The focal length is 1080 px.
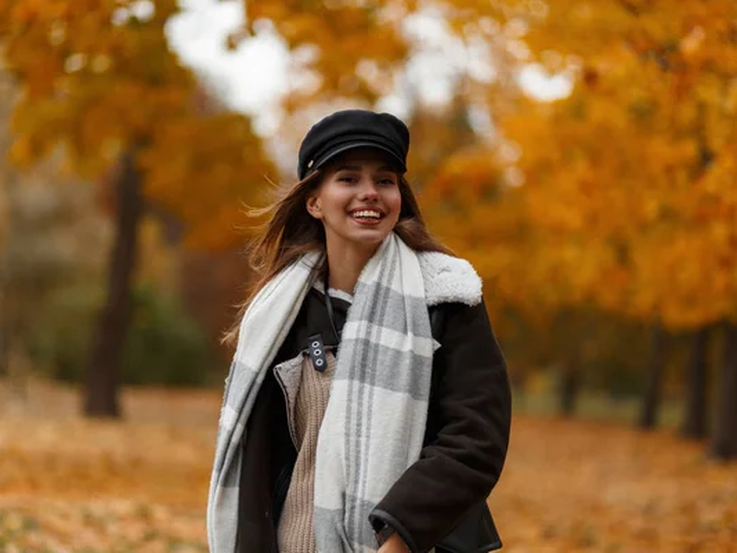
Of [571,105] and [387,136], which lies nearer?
[387,136]

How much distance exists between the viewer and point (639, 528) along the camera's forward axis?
8.45 m

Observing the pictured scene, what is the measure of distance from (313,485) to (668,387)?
1616 inches

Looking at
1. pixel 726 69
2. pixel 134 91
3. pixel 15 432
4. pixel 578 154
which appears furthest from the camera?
pixel 15 432

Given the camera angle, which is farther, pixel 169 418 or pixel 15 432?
pixel 169 418

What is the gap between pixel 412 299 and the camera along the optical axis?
2.29m

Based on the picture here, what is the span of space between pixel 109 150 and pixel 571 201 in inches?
275

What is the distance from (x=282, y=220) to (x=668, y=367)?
98.2 feet

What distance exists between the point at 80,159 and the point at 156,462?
3.26 meters

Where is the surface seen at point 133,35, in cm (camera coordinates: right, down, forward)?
(-179, -184, 822)

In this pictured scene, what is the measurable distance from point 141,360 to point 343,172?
27148 mm

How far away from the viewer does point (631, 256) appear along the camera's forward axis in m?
13.8

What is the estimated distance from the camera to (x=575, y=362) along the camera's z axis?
28.1 m

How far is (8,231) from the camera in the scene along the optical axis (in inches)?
965

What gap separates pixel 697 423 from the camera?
21.2m

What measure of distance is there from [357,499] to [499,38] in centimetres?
775

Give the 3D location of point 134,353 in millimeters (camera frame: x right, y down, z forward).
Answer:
(-6195, 2034, 28561)

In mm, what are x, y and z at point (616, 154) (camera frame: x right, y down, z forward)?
(2297, -1136, 10069)

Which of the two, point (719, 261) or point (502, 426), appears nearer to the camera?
point (502, 426)

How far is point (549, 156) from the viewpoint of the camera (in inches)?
449

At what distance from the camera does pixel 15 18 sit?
6070 millimetres

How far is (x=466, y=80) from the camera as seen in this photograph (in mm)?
19406

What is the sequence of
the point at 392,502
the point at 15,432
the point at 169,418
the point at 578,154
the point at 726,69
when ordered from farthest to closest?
the point at 169,418 → the point at 15,432 → the point at 578,154 → the point at 726,69 → the point at 392,502
